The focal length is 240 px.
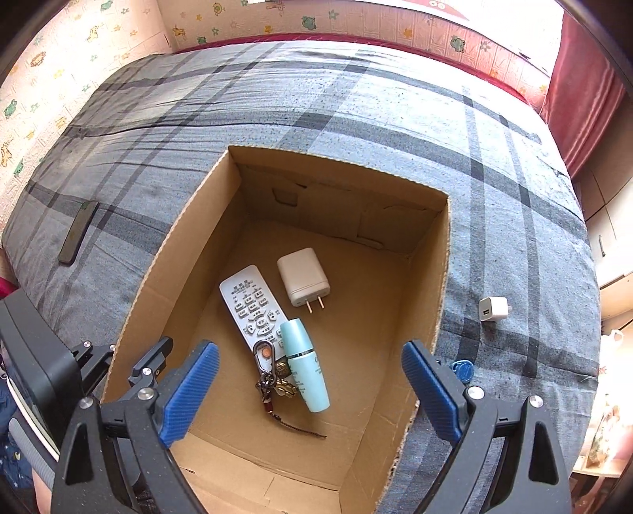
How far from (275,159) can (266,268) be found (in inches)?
4.86

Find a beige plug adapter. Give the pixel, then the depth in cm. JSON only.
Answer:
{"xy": [303, 277], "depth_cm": 24.3}

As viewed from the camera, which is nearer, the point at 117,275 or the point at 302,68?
the point at 117,275

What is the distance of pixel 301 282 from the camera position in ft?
0.789

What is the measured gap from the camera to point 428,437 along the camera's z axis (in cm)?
19.5

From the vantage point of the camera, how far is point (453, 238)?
0.926 feet

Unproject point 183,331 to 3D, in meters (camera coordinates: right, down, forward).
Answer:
(-0.135, 0.060, 0.227)

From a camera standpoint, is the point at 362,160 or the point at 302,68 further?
the point at 302,68

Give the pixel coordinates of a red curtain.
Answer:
[582,103]

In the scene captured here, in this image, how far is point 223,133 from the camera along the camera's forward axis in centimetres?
39.0

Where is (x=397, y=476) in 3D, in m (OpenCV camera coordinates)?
(0.091, 0.214, 0.180)

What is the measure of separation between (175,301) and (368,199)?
198mm

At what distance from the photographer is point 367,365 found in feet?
0.762

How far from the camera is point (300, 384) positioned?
0.649ft

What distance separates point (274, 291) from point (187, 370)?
0.601 feet

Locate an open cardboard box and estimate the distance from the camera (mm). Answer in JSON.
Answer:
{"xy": [158, 269], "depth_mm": 167}

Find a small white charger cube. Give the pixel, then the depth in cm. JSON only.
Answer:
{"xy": [493, 308], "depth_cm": 22.2}

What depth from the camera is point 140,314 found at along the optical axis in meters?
0.156

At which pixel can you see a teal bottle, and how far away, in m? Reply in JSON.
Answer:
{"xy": [307, 368], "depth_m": 0.198}

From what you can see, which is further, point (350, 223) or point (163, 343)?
point (350, 223)

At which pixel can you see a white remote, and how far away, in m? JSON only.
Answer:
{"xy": [253, 305], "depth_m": 0.236}

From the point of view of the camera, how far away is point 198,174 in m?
0.350

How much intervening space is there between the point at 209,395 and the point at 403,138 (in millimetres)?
475
